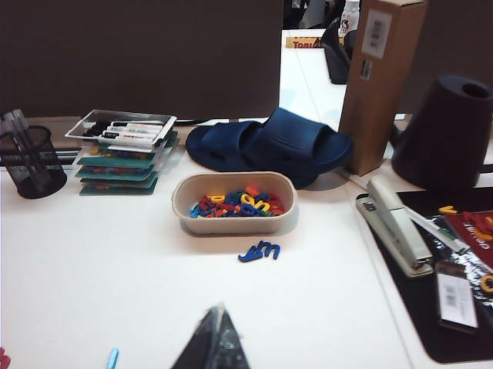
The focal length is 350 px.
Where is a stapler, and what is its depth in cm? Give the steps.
Pixel: (382, 209)
Edge pixels: (367, 187), (428, 274)
Span in the image = √((428 − 367)² + (274 − 187)²) = 106 px
Actual span ≈ 14.9 cm
Distance = focal length × actual span ÷ span in the image = 350 × 14.9 ÷ 106 = 49.2 cm
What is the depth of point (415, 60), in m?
0.690
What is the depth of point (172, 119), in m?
0.657
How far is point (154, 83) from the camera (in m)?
0.731
